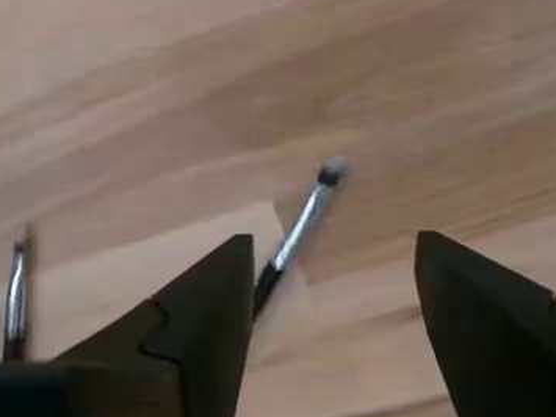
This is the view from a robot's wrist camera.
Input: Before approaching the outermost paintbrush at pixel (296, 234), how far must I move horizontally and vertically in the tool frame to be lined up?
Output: Left: 1.0 centimeters, then down: 2.0 centimeters.
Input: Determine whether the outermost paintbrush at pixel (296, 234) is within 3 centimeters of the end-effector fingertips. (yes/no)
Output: No.
